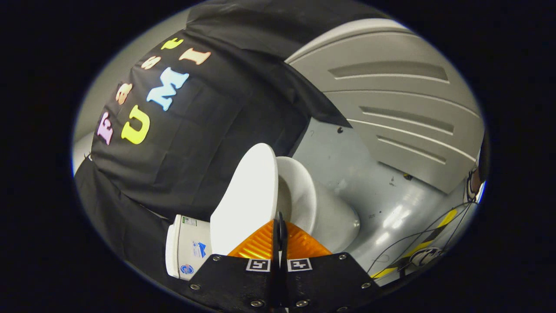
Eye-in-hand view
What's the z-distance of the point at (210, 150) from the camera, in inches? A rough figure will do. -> 38 inches.
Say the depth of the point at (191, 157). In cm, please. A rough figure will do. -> Roughly 91 centimetres.
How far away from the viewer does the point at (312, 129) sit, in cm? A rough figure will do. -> Roughly 102 centimetres from the viewpoint.
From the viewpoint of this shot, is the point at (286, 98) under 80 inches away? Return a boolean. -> true
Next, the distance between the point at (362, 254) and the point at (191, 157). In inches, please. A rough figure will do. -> Around 48 inches.
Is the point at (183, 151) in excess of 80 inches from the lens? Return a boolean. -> false
